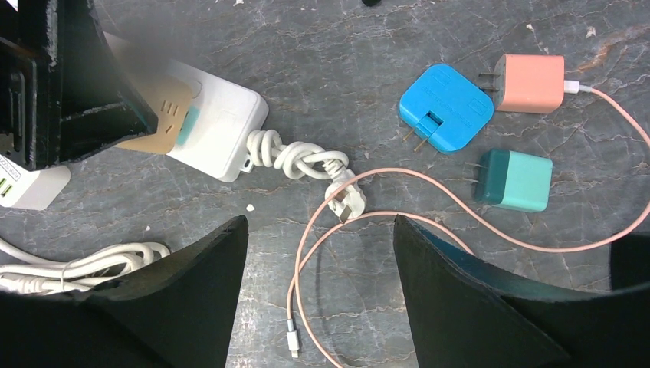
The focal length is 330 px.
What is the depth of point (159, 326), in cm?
7.0
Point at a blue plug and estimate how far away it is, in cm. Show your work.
Location: (445, 106)
Edge pixels: (413, 83), (476, 134)
Span in pixels = √((476 − 413)² + (134 − 83)²) = 81 px
Physical span ≈ 6.5 cm
Distance from the camera = focal length × physical span ÷ span in pixels = 330 × 6.5 ÷ 81 = 26.5 cm
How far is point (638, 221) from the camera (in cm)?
24.6
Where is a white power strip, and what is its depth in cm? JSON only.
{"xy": [30, 188], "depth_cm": 28.9}
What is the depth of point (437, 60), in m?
0.29
